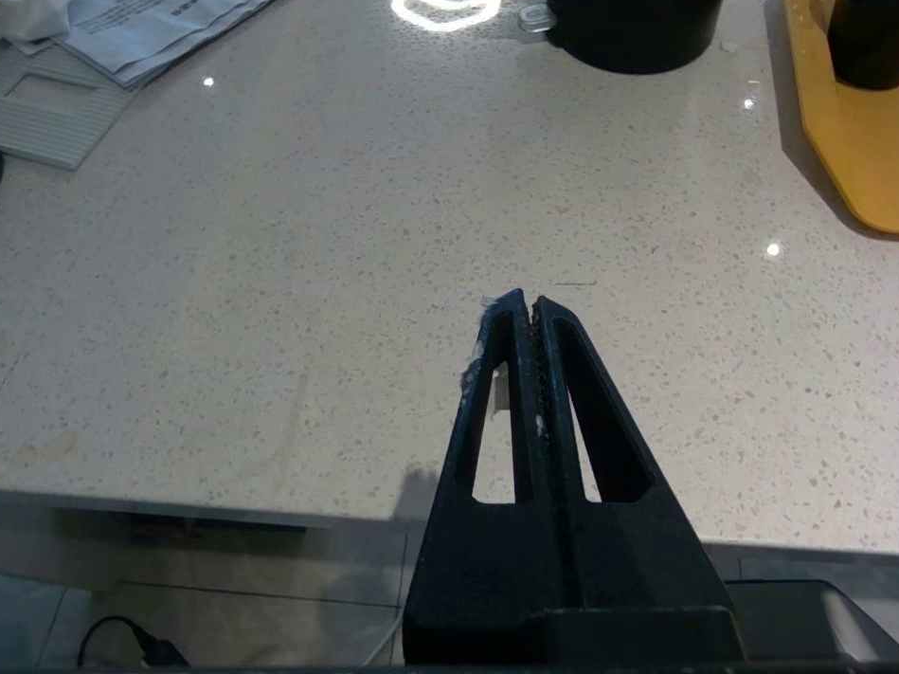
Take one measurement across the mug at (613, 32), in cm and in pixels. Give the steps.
Real size ≈ 12.9 cm
Edge pixels: (548, 32), (713, 32)
Apparent size = 713 − 548 = 165 px
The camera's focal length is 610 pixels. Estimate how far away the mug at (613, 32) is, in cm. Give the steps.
Depth = focal length × real size / apparent size = 610 × 12.9 / 165 = 47.7 cm
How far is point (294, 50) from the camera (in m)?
0.50
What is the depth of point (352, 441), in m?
0.34
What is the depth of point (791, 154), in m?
0.43
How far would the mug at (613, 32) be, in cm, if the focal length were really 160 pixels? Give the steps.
Depth = focal length × real size / apparent size = 160 × 12.9 / 165 = 12.5 cm
